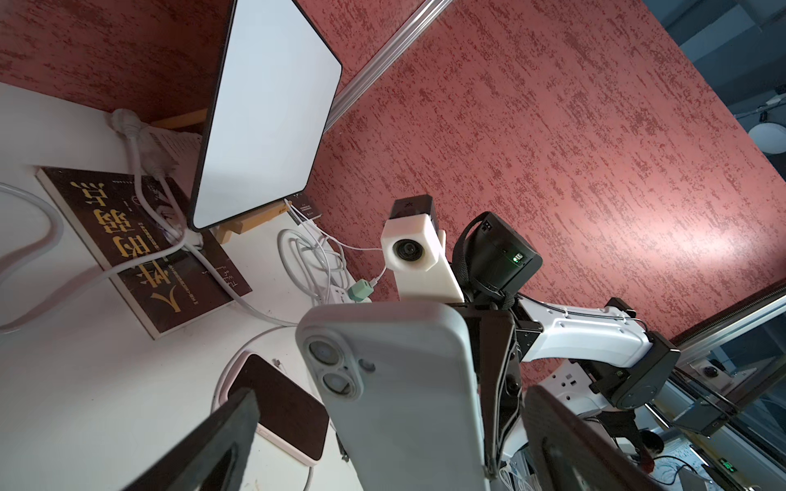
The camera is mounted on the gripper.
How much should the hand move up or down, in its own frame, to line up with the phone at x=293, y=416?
262 mm down
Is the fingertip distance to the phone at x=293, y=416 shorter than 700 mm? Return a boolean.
True
